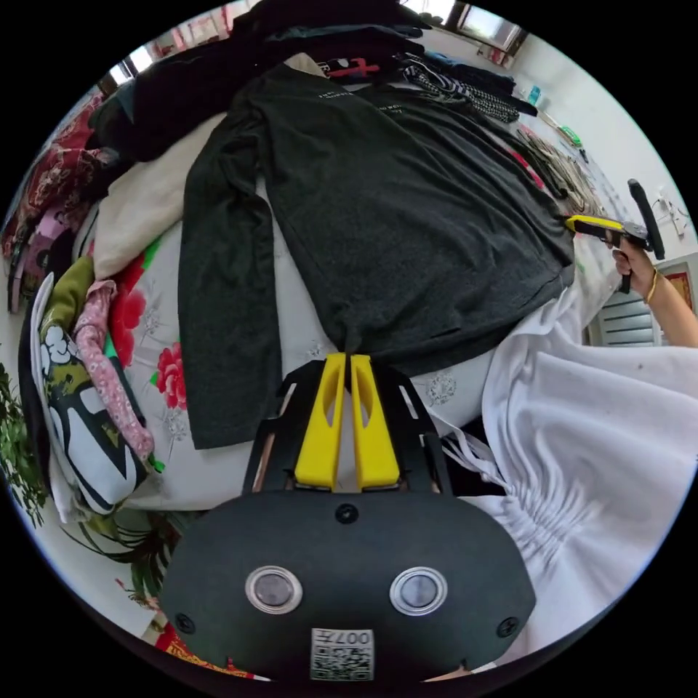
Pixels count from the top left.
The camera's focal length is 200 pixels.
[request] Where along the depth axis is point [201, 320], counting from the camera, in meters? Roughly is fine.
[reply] Point [201, 320] sits about 0.20 m away.
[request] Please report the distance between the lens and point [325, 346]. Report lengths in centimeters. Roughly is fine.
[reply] 21 cm or so.
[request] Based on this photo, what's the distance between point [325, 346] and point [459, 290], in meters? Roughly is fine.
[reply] I get 0.16 m.
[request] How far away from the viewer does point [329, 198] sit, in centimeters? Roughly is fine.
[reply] 21 cm or so.
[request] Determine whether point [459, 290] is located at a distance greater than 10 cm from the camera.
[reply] Yep.
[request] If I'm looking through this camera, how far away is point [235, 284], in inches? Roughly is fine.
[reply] Estimated at 8 in.
